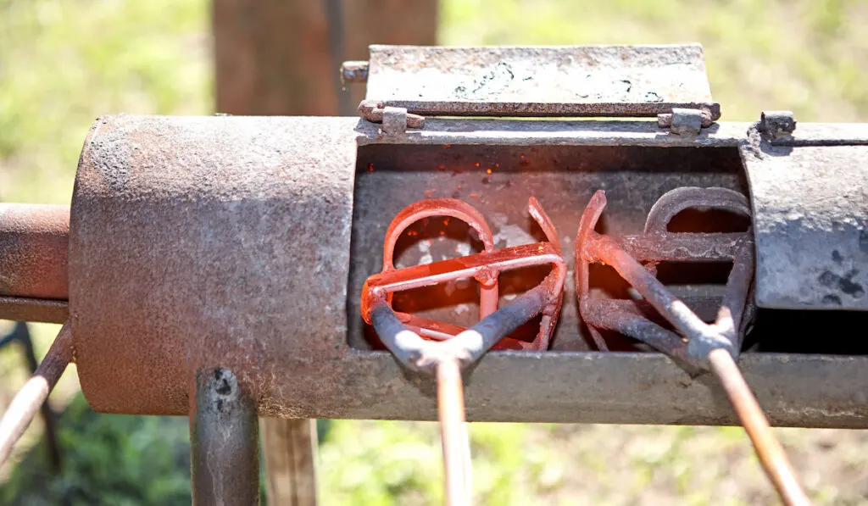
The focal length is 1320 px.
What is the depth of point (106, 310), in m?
0.832
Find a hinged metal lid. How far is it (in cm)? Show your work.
Pixel: (541, 80)
Edge pixels: (369, 78), (708, 80)
Apparent size = √((708 - 369)² + (80 - 78)²) = 339 px
True size ≈ 23.5 cm
Distance = focal length × true size / apparent size = 1320 × 23.5 / 339 = 91.5 cm
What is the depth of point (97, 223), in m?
0.833
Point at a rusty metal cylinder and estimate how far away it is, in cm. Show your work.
Pixel: (210, 257)
Edge pixels: (106, 410), (301, 119)
Apparent size = √((301 - 106)² + (410 - 119)²) = 350 px
True size ≈ 22.2 cm
Distance = focal length × true size / apparent size = 1320 × 22.2 / 350 = 83.7 cm
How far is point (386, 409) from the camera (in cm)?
84.5
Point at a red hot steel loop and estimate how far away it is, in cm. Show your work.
Pixel: (469, 268)
Edge pixels: (370, 277), (564, 274)
Apparent size = √((564 - 370)² + (277 - 274)²) = 194 px
True size ≈ 13.3 cm
Distance = focal length × true size / apparent size = 1320 × 13.3 / 194 = 90.5 cm
